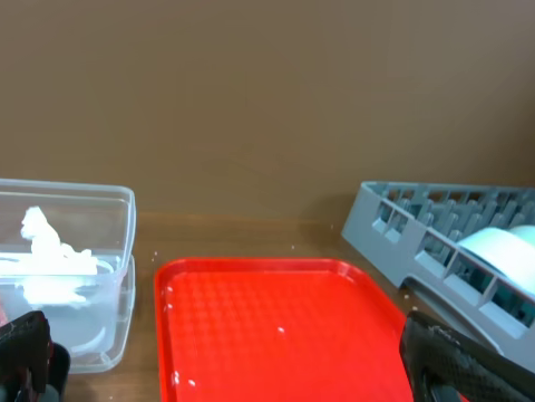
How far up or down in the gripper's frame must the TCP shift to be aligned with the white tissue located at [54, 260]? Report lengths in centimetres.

down by 16.6

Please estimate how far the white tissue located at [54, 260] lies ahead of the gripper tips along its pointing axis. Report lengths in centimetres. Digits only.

26.5

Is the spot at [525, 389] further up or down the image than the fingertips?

down

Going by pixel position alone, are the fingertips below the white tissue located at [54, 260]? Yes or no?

yes

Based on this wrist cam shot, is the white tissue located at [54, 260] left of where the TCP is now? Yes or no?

yes

